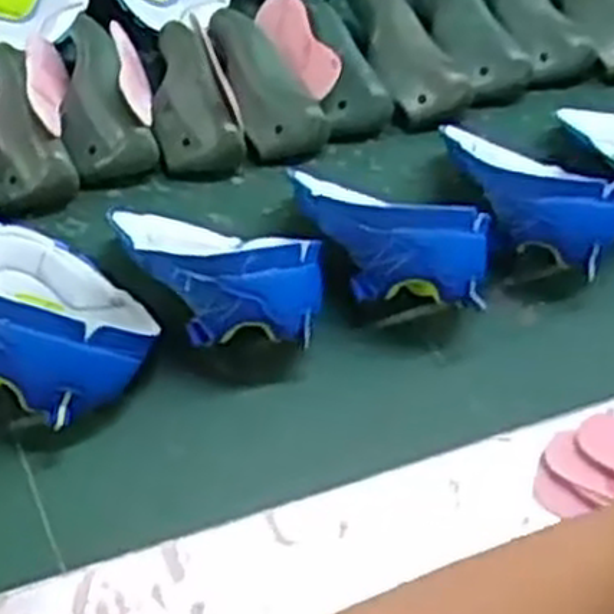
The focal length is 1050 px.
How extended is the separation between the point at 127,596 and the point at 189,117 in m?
0.428

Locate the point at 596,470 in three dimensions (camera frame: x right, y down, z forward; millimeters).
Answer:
(178, 101, 704)

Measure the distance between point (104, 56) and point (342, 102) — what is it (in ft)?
0.706

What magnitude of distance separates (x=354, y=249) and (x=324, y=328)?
0.063 m

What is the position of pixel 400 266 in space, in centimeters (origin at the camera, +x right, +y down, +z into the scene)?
(6.4, -3.0, 76.0)

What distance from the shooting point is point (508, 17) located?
1.048 m

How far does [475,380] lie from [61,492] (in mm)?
311

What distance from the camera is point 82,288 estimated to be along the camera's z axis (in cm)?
76.9

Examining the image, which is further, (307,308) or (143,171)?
(143,171)

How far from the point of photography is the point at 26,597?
1.932ft

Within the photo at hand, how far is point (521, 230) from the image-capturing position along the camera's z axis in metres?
0.824

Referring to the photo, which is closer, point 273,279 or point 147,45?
point 273,279

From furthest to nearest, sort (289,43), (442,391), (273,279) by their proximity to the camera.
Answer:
(289,43) > (442,391) > (273,279)

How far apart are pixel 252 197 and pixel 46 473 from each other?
31.5 centimetres

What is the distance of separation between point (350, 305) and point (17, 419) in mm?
265

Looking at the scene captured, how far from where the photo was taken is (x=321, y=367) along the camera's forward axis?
77.0 centimetres

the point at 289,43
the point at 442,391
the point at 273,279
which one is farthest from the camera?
the point at 289,43

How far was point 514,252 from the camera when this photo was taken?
85.8 centimetres

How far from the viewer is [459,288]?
0.772m

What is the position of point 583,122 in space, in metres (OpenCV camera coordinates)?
(0.247, -0.169, 0.984)

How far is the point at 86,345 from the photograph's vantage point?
65.9 centimetres

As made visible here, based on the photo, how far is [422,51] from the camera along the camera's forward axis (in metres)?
0.988

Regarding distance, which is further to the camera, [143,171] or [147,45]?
[147,45]
